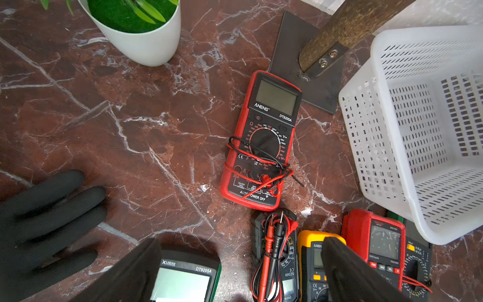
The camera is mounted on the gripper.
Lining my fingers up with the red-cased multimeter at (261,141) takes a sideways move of 3.0 cm right.
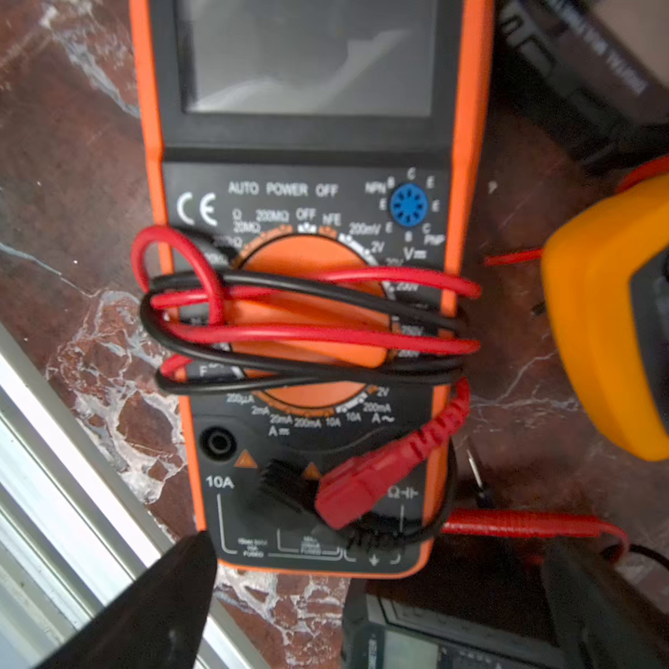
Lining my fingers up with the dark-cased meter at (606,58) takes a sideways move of 5.6 cm right.
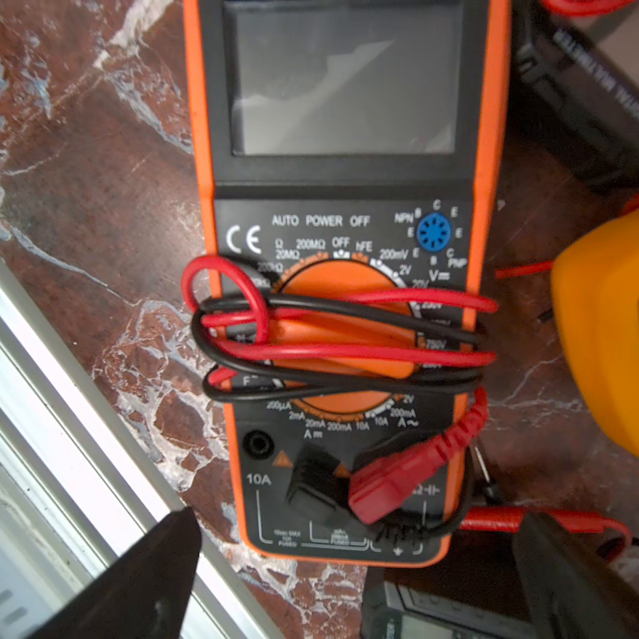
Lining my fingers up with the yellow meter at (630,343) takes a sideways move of 6.8 cm right.
